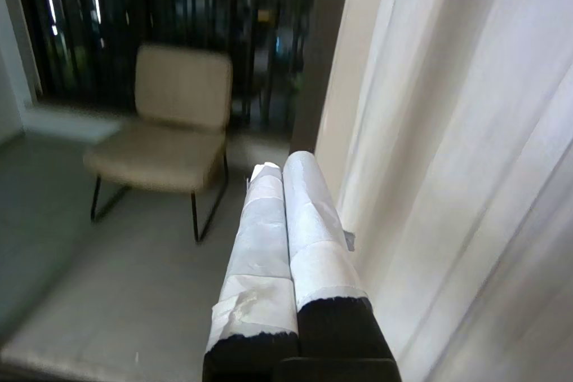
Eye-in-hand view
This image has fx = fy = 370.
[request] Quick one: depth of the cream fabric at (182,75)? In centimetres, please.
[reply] 187
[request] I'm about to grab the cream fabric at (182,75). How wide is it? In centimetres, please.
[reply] 51
